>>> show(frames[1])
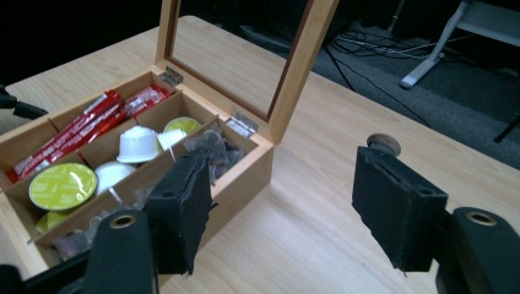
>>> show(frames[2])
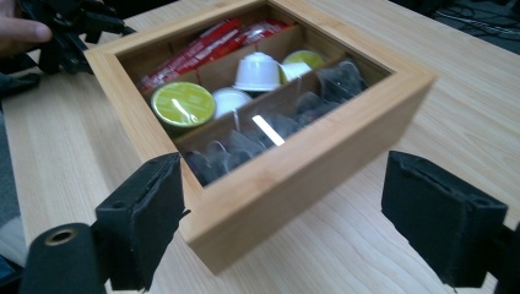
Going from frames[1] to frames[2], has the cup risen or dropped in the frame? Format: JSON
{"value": "risen"}
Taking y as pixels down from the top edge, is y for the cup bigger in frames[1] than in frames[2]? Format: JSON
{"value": "yes"}
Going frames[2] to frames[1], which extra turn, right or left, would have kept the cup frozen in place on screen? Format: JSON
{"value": "left"}
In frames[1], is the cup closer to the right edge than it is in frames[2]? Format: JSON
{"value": "no"}
